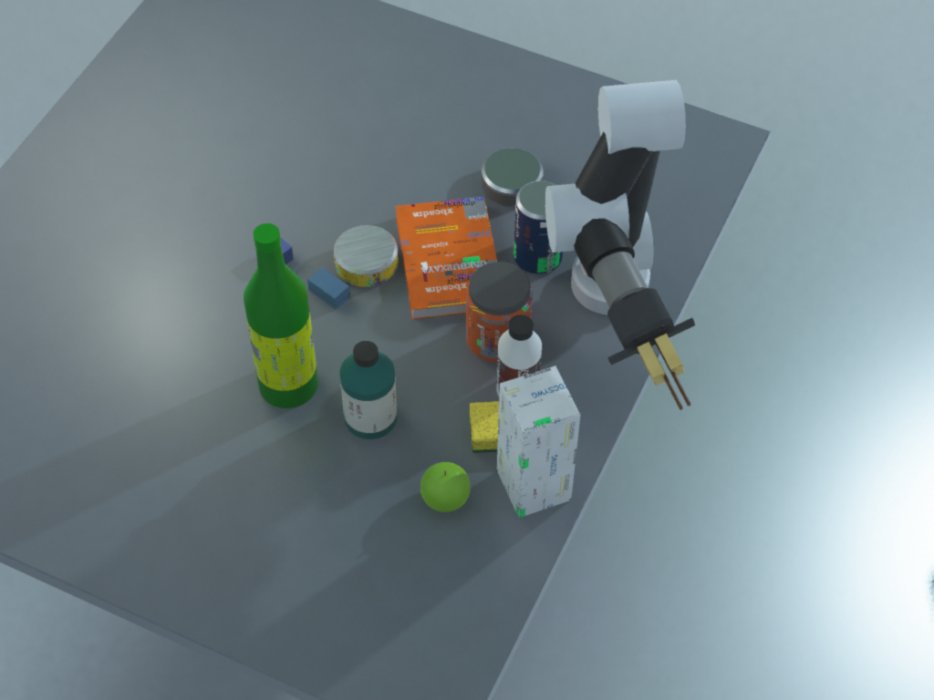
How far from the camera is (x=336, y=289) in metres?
2.18

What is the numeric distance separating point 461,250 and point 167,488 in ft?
1.67

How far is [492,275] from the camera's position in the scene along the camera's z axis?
208.3 cm

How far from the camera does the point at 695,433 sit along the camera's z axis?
110.33 inches

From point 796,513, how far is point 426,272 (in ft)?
2.83

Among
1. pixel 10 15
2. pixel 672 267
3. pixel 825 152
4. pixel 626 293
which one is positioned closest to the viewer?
pixel 626 293

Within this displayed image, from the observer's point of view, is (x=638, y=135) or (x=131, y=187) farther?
(x=131, y=187)

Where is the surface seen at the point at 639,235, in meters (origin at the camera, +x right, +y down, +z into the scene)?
(0.218, -0.145, 2.102)

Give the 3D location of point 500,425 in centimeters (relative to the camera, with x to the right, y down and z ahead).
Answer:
(3.9, 8.9, 195.9)

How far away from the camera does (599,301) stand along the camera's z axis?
2168mm

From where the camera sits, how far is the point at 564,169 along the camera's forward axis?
234.2 cm

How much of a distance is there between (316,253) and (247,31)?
0.45 metres

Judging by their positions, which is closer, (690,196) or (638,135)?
(638,135)

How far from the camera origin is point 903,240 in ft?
10.01

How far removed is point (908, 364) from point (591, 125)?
2.768 feet

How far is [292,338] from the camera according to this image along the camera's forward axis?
6.529 ft

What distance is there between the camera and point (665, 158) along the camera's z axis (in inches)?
92.71
